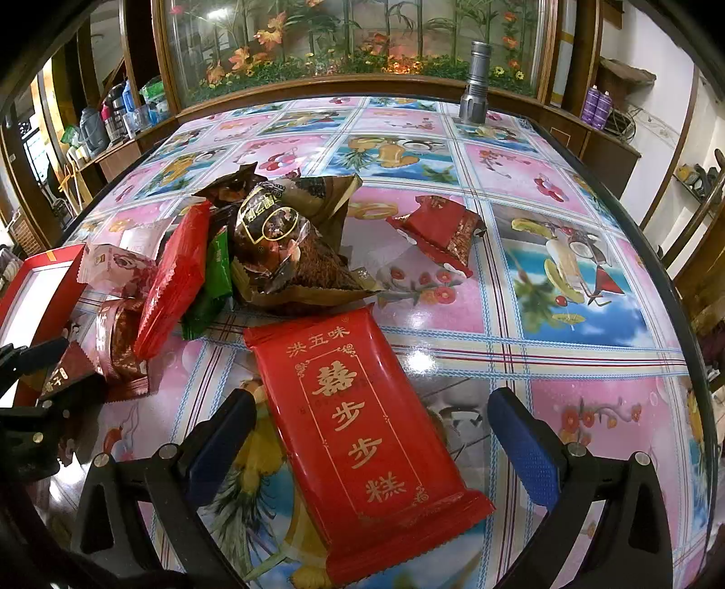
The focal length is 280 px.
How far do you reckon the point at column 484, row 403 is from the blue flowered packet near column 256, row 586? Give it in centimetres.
I don't see the blue flowered packet anywhere in the frame.
